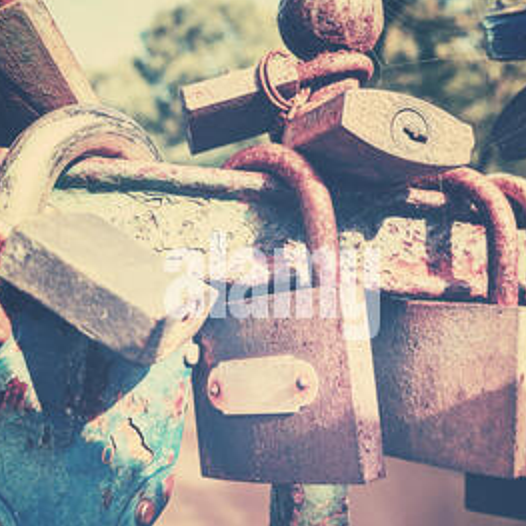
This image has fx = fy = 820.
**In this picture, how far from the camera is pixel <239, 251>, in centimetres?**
23.5

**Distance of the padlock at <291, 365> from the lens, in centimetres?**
21.9

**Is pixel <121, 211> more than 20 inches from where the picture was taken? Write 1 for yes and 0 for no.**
0

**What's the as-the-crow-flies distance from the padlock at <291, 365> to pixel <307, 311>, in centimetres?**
1.5

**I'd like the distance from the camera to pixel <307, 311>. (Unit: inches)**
8.6

